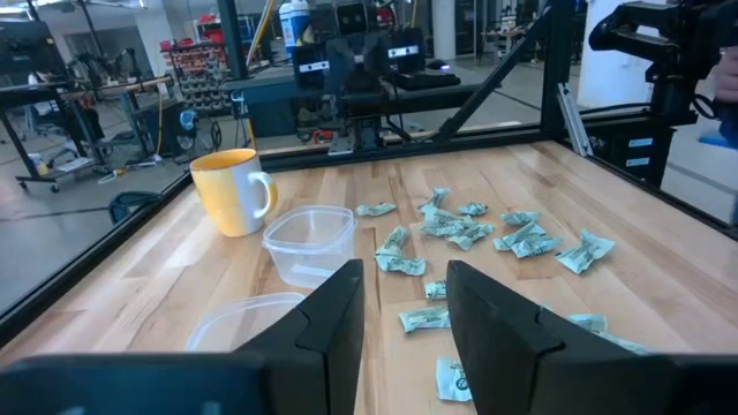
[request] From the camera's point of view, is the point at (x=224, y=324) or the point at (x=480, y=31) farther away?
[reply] the point at (x=480, y=31)
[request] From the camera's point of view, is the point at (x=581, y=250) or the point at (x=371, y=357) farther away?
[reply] the point at (x=581, y=250)
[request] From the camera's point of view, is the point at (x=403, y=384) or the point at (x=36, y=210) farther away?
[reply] the point at (x=36, y=210)
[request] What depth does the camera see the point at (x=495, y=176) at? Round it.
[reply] 43 cm
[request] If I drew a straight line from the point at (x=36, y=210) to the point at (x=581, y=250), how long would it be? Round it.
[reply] 316 cm
